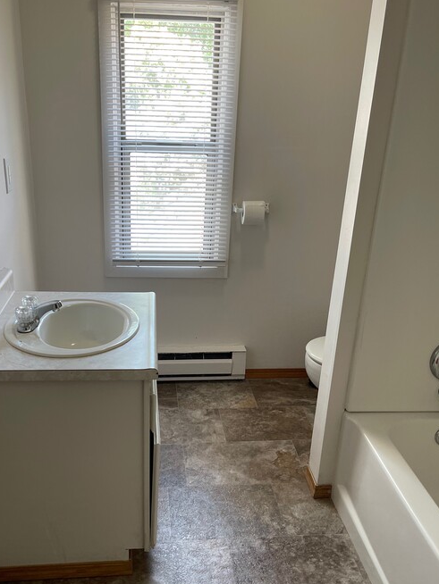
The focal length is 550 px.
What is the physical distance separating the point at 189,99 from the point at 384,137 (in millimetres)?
1333

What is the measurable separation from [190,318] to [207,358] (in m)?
0.27

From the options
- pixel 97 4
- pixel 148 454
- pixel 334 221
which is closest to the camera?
pixel 148 454

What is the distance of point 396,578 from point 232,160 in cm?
212

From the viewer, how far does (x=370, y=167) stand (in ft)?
6.26

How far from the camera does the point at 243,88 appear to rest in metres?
2.92

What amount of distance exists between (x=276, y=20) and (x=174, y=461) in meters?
2.24

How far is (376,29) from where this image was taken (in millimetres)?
1839

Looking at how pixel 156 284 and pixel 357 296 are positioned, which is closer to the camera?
pixel 357 296

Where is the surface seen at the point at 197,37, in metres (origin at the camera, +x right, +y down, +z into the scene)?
(-0.11, -1.27, 2.81)

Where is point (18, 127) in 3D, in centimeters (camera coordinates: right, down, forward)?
(-95, -78, 260)

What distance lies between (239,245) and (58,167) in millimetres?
1073

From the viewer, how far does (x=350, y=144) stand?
10.2ft

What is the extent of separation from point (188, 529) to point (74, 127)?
2.06 m

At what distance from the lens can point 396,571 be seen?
69.8 inches

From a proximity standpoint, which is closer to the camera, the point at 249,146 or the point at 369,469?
the point at 369,469

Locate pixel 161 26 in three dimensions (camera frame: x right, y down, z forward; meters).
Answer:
(-0.29, -1.30, 2.77)

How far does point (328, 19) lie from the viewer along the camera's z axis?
114 inches

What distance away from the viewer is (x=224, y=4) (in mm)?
2775

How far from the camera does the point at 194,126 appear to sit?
2.95m

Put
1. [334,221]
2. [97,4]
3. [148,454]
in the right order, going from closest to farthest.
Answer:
[148,454], [97,4], [334,221]

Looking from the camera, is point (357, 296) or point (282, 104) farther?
point (282, 104)

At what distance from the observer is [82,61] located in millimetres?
2792
